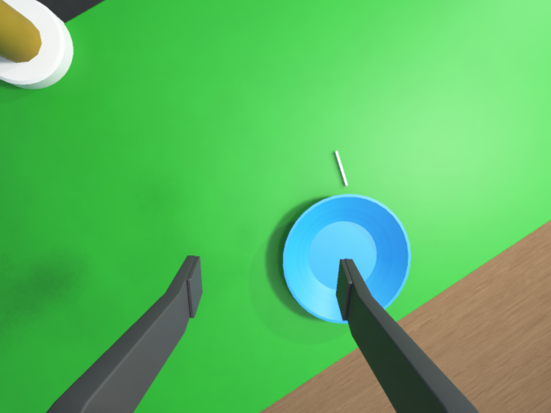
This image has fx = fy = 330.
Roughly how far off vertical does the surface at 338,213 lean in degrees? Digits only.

59

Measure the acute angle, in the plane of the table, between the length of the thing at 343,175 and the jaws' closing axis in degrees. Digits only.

70

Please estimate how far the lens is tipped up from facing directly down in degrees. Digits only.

7

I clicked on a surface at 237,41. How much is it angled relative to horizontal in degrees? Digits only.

0

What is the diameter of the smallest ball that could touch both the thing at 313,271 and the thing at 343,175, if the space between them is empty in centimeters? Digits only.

2.2

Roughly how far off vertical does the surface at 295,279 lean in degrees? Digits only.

54

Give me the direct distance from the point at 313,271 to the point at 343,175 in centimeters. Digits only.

12.3

